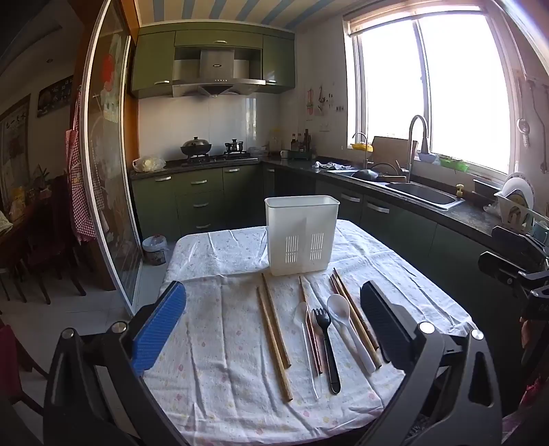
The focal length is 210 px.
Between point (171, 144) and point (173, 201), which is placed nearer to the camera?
point (173, 201)

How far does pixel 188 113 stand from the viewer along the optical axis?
2019mm

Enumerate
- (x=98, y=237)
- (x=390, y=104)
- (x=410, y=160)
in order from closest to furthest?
(x=98, y=237), (x=410, y=160), (x=390, y=104)

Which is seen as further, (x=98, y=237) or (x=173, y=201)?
(x=173, y=201)

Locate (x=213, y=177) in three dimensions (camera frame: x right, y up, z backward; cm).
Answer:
(-54.9, 44.5, -189.1)

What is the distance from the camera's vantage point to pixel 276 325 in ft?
1.051

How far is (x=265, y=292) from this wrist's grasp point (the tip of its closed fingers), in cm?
28.3

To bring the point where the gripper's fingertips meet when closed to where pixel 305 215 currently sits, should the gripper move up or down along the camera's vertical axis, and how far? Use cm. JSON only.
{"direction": "up", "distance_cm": 5.2}

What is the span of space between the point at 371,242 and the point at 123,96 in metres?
2.007

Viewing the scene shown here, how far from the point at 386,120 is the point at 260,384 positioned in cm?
181.0

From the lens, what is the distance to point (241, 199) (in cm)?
209.6

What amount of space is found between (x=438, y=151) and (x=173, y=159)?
250.6cm

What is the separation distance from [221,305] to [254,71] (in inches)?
97.98

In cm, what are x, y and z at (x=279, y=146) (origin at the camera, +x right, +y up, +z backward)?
(8.5, 97.9, -252.5)

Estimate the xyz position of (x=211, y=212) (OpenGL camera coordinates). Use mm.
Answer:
(-601, 118, -2020)

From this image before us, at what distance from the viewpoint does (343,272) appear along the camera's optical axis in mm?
451

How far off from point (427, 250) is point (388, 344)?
2.655 feet

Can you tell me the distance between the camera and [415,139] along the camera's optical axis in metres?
1.134

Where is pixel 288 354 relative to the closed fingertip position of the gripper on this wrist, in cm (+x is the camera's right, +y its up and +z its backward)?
(2.3, -15.3, -13.5)

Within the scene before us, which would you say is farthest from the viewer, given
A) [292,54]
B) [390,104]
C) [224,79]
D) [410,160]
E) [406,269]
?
[292,54]

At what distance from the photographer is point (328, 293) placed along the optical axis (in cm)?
39.1

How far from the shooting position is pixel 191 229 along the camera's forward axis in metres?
1.992

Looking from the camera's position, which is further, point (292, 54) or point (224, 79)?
point (292, 54)

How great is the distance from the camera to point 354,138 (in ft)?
5.496

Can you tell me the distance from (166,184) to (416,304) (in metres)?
1.937

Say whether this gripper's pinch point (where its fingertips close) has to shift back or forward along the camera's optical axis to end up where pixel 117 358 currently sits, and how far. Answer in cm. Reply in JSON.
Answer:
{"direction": "back", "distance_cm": 8.8}

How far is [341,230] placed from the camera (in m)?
0.667
